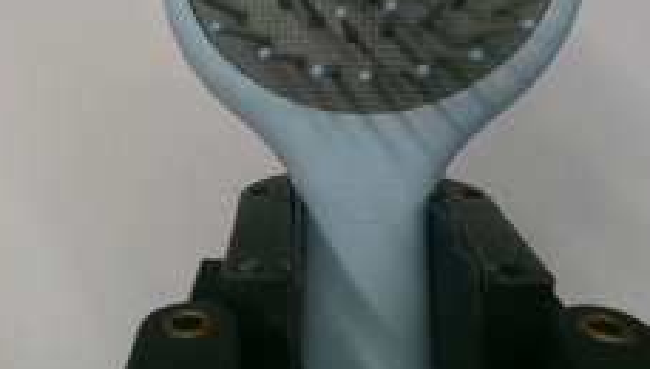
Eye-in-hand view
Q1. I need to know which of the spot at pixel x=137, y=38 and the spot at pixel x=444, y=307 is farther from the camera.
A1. spot at pixel x=137, y=38

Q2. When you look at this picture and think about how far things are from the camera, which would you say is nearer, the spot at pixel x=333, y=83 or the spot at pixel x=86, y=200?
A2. spot at pixel x=333, y=83

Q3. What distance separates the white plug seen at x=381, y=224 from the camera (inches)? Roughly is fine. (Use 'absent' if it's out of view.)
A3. absent

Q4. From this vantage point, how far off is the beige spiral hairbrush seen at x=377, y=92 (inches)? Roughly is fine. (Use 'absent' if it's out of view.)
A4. absent

